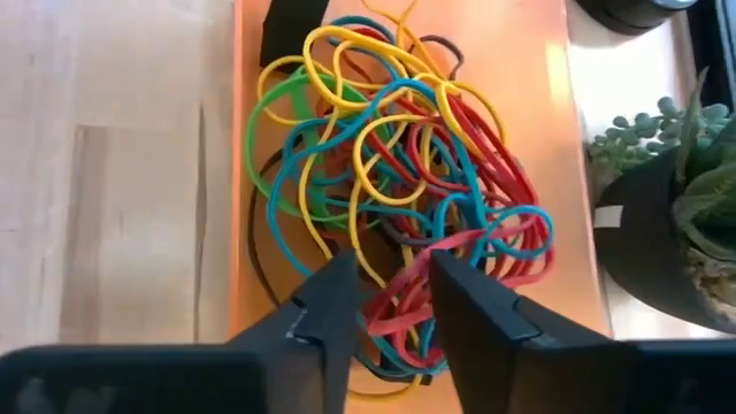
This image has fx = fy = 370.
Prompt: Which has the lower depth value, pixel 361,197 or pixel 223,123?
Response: Pixel 361,197

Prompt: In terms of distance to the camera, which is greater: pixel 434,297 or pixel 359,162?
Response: Pixel 359,162

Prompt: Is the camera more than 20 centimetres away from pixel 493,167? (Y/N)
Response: N

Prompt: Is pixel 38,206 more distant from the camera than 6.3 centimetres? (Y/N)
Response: Y

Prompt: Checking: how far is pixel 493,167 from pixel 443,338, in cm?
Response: 7.6 centimetres

